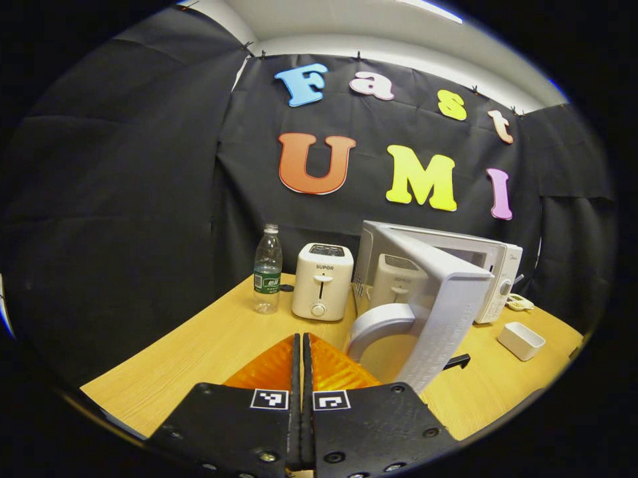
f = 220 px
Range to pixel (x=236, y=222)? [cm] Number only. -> 79.1
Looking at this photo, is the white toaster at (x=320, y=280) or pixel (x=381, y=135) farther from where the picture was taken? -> pixel (x=381, y=135)
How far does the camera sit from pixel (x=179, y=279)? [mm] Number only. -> 647
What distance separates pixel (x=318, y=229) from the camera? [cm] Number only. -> 79.2
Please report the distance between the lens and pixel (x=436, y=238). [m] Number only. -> 0.373
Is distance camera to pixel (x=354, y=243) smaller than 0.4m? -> No.
